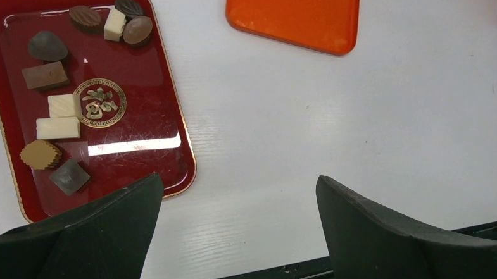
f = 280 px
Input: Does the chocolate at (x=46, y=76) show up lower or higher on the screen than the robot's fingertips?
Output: higher
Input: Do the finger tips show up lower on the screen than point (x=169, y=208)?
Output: no
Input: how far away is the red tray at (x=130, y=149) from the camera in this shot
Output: approx. 11.8 inches
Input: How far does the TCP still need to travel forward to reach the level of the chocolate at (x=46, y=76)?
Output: approx. 5.7 inches
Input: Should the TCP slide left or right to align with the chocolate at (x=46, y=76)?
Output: left
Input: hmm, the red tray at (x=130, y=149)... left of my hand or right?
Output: left
